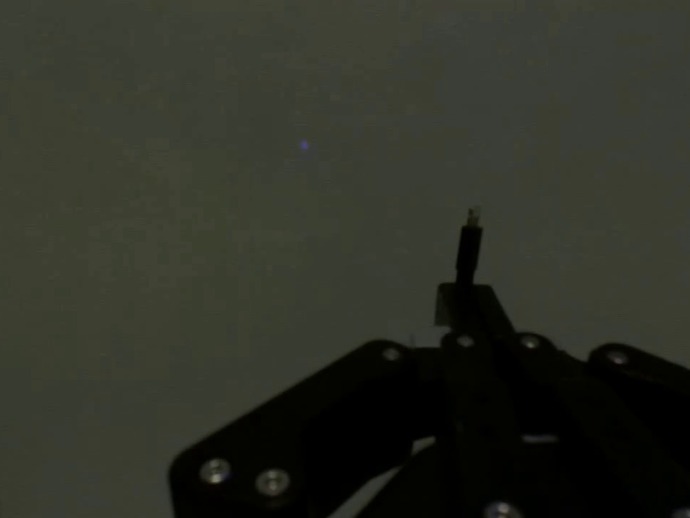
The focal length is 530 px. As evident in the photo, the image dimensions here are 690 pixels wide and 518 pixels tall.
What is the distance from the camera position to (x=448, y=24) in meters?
0.185

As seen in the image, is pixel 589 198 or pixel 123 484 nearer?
pixel 589 198

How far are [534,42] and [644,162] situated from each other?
61 mm

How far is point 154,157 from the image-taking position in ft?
0.649

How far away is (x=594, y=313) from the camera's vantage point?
204 millimetres

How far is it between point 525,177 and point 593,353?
0.295 ft

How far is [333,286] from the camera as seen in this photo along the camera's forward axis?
205mm

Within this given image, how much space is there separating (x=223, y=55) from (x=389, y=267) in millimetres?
97

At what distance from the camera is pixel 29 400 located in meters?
0.218

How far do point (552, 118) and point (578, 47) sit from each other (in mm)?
26

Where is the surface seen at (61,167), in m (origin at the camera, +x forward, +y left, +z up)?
(0.200, 0.103, 0.033)

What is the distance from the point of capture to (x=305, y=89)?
192mm

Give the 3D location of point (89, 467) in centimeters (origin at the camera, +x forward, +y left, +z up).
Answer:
(22.3, 10.4, -8.6)

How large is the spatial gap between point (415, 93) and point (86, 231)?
5.22 inches

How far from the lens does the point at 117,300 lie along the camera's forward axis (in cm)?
20.9

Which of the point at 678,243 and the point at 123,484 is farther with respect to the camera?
the point at 123,484

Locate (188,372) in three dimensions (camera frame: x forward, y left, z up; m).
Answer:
(0.213, 0.062, -0.045)

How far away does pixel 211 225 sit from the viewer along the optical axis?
20.2 centimetres

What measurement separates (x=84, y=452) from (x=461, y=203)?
7.14 inches

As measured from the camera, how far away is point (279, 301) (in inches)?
8.13
